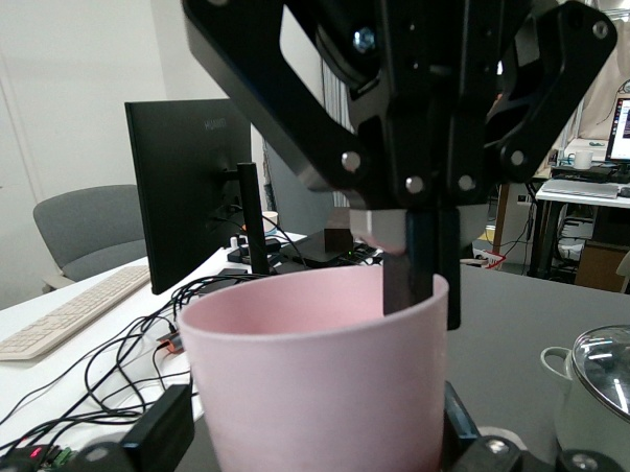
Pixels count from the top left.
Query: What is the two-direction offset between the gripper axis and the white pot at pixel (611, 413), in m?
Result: right 0.308 / down 0.133
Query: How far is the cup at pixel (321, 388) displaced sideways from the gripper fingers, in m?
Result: right 0.007
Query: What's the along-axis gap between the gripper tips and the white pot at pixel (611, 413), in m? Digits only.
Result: 0.262
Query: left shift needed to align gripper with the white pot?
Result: nope
